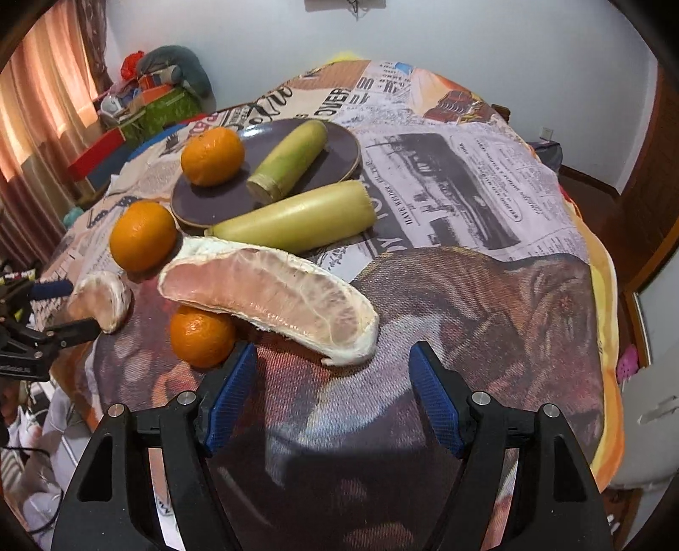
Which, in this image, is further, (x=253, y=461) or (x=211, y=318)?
(x=211, y=318)

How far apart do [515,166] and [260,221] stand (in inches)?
11.30

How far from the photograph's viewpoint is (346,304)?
0.413ft

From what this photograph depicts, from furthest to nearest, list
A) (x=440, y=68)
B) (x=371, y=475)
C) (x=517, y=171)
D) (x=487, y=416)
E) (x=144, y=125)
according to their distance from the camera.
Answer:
(x=144, y=125)
(x=440, y=68)
(x=517, y=171)
(x=371, y=475)
(x=487, y=416)

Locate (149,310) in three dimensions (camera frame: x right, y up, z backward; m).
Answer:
(-0.128, -0.020, -0.151)

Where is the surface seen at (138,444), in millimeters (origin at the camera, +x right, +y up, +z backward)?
(-62, -52, -54)

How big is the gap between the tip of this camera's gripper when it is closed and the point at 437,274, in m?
0.077

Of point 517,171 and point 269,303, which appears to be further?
point 517,171

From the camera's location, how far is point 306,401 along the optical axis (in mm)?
110

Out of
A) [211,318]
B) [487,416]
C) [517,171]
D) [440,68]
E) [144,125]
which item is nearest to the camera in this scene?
[487,416]

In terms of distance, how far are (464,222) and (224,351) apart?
0.598 ft

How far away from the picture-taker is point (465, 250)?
16.3 cm

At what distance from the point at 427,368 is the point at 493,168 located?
0.823 feet

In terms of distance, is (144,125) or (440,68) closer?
(440,68)

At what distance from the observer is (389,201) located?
18.9cm

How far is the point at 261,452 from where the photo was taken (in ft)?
0.308

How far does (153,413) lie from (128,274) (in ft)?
0.555

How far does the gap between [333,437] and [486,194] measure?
232 mm

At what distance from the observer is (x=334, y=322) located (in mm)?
119

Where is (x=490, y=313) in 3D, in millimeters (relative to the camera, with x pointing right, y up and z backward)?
(97, -20, -139)

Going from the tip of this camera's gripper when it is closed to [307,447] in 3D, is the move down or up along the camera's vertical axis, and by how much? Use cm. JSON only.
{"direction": "down", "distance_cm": 3.4}

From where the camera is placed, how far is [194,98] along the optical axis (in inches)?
47.77

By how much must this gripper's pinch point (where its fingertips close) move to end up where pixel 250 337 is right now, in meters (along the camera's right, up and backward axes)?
(-0.045, 0.007, -0.004)

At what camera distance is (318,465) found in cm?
9.1

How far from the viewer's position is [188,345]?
0.112 metres

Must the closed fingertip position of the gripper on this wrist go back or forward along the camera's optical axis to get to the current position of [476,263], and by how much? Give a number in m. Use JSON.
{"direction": "forward", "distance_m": 0.029}

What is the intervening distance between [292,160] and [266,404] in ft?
0.572
